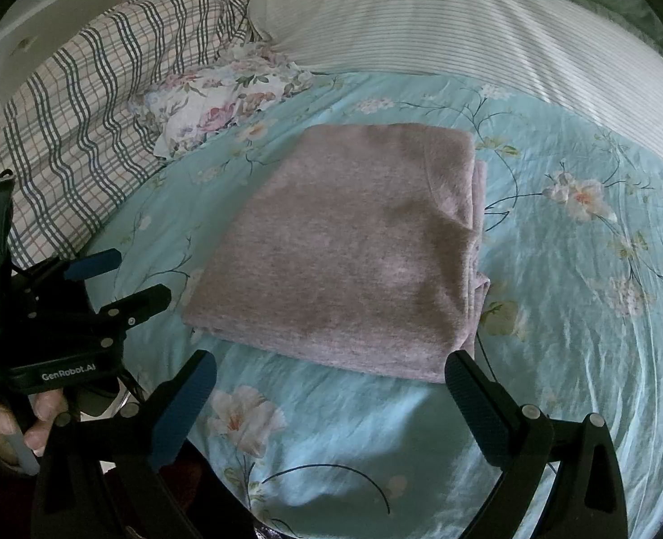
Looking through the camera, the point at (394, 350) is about 151 mm away.
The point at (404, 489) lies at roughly 125 mm from the camera.
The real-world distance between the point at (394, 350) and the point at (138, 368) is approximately 250 mm.
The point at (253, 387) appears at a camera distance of 185 mm.
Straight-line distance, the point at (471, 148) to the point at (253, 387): 297 mm.
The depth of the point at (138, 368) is 222 mm.
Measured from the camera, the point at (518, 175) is 289 mm away.
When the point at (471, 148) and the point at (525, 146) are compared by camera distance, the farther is the point at (525, 146).
